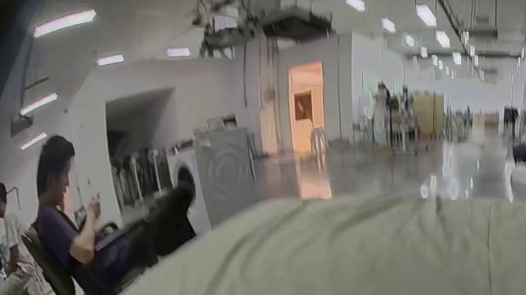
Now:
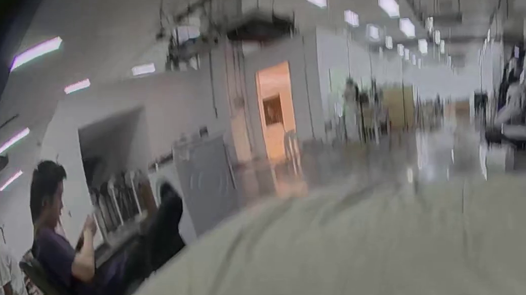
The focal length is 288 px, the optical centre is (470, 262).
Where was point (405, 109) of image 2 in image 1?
[434, 118]
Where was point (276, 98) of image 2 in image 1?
[307, 95]
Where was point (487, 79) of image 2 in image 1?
[519, 96]
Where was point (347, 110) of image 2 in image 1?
[376, 113]
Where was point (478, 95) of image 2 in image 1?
[508, 111]
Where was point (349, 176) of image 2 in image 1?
[372, 180]
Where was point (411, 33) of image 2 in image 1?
[446, 45]
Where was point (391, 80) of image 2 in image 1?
[423, 88]
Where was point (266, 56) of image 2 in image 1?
[301, 53]
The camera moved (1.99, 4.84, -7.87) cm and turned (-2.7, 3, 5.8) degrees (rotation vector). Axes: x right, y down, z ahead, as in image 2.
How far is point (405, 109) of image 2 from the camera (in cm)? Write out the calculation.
Match in image 1: (434, 118)
Lens distortion: too large to triangulate
Depth by eye ≈ 628.8 cm
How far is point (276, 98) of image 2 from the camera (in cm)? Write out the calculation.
Match in image 1: (307, 95)
Lens distortion: too large to triangulate
Depth by eye ≈ 510.4 cm
